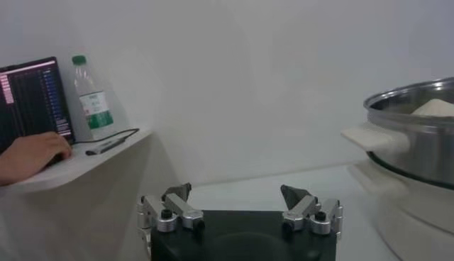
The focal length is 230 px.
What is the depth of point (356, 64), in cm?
58.9
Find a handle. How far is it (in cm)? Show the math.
Location: (374, 137)
Opposite edges: (345, 129), (408, 149)
Size in pixels = sqrt((408 - 345)^2 + (149 - 129)^2) = 66 px
True size ≈ 8.3 cm
Distance = focal length * true size / size in pixels = 230 * 8.3 / 66 = 28.9 cm
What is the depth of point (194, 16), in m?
0.62
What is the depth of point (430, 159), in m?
0.24
